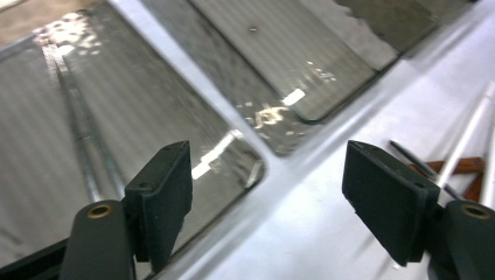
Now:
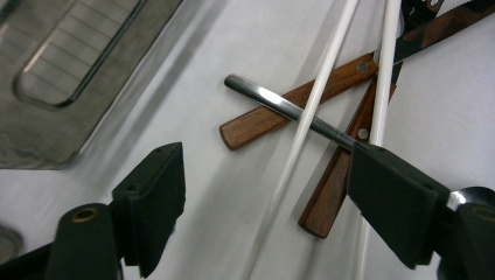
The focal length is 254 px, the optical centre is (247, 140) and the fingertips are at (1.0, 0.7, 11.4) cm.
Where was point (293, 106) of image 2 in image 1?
[432, 170]
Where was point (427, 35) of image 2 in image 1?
out of view
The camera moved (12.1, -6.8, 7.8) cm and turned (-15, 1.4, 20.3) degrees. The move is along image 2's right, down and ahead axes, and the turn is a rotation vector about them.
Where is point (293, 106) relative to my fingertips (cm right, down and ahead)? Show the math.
Match in image 1: (432, 170)
Lens distortion: small
Corrected for the turn = (432, 170) rotated by (15, -1.4, -20.3) degrees = (416, 38)
Disparity in x = 416 − 293 = 123 px
Pixels from centre = 416 − 247 = 169 px
Depth = (focal length × move right − pixels from centre × move ahead) ÷ disparity = (254 × 12.1 − 169 × 7.8) ÷ 123 = (3073.4 − 1318.2) ÷ 123 = 1755.2 ÷ 123 = 14.3 cm
Right of the camera = (x − centre x) × depth ÷ focal length = (293 − 247) × 14.3 ÷ 254 = 2.6 cm
Down from the camera = (y − centre y) × depth ÷ focal length = (106 − 140) × 14.3 ÷ 254 = -1.9 cm
From the fingertips = (right, down, depth) − fingertips = (2.6, -1.9, 14.3) − (1.0, 0.7, 11.4) = (1.6, -2.6, 2.9) cm
If I closed now, would that point be between the fingertips? no
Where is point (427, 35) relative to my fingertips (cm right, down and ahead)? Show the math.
Match in image 1: out of view, so can't triangulate
Estimated depth ≈ 15.5 cm
Right of the camera = (x − centre x) × depth ÷ focal length = (427 − 247) × 15.5 ÷ 254 = 11.0 cm
Down from the camera = (y − centre y) × depth ÷ focal length = (35 − 140) × 15.5 ÷ 254 = -6.4 cm
From the fingertips = (right, down, depth) − fingertips = (11.0, -6.4, 15.5) − (1.0, 0.7, 11.4) = (10.0, -7.1, 4.1) cm
If I closed now, would that point be between the fingertips? no
